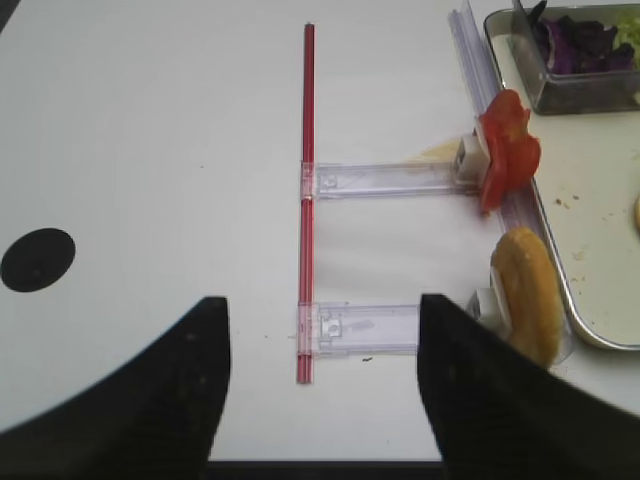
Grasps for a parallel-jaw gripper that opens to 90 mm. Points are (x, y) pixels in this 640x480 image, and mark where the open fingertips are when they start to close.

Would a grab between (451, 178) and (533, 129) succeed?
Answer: Yes

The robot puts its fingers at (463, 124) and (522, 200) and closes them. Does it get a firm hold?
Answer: Yes

